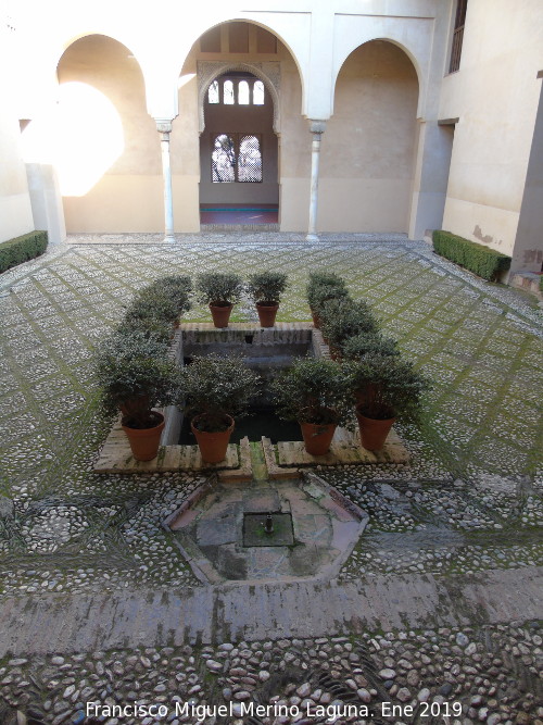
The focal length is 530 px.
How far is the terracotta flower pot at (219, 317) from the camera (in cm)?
662.1
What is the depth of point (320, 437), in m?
3.98
